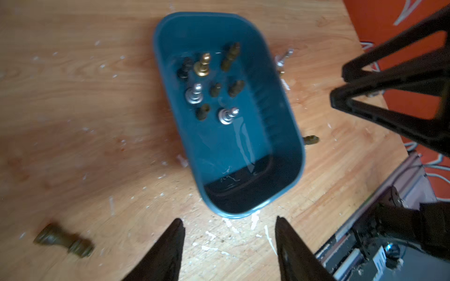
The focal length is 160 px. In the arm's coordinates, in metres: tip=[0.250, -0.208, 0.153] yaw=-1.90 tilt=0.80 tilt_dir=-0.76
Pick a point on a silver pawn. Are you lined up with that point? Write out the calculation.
Silver pawn: at (227, 115)
Where the gripper would land if lowered vertically: (188, 198)
Gap right in the picture ≈ 0.052 m
Gap up in the picture ≈ 0.115 m
Picture right, in the arm's axes = (cos(yaw), sin(yaw)) = (cos(-1.90), sin(-1.90)) = (-0.323, -0.946)
Picture up, in the arm's axes = (-sin(yaw), cos(yaw)) = (0.946, -0.323)
Move = gap right × picture right + gap up × picture up = 0.052 × (-0.323, -0.946) + 0.115 × (0.946, -0.323) = (0.092, -0.086) m
Goal = tip + move = (0.250, -0.208) + (0.092, -0.086) = (0.342, -0.294) m
Length of the move = √(0.092² + (-0.086)²) = 0.126 m
Lined up (within 0.02 m)? 0.126 ≥ 0.02, so no
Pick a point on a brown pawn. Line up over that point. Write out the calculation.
Brown pawn: at (235, 49)
Where the gripper would land if lowered vertically: (188, 198)
Gap right in the picture ≈ 0.049 m
Gap up in the picture ≈ 0.202 m
Picture right, in the arm's axes = (cos(yaw), sin(yaw)) = (cos(-1.90), sin(-1.90)) = (-0.323, -0.946)
Picture up, in the arm's axes = (-sin(yaw), cos(yaw)) = (0.946, -0.323)
Move = gap right × picture right + gap up × picture up = 0.049 × (-0.323, -0.946) + 0.202 × (0.946, -0.323) = (0.175, -0.112) m
Goal = tip + move = (0.250, -0.208) + (0.175, -0.112) = (0.425, -0.320) m
Length of the move = √(0.175² + (-0.112)²) = 0.208 m
Lined up already (within 0.02 m)? 0.208 ≥ 0.02, so no
